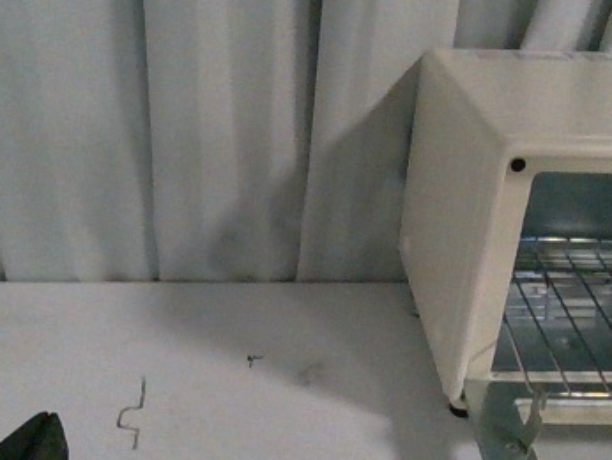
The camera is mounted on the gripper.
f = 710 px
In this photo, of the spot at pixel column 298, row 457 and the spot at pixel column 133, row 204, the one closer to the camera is the spot at pixel column 298, row 457.
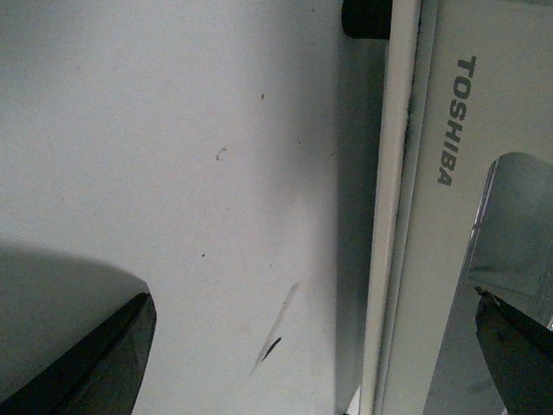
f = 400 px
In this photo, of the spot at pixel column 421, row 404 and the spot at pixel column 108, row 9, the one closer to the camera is the spot at pixel column 108, row 9.
